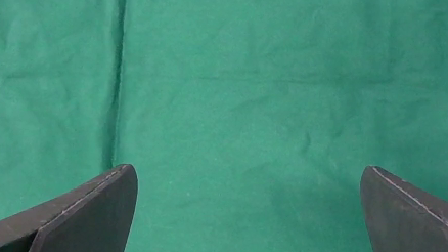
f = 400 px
side-to-side offset of the cloth seen at x=252, y=37 from fingertips Answer: right by 0.6 cm
how much further does the gripper need to advance to be level with the cloth seen at x=252, y=37 Answer: 17.4 cm
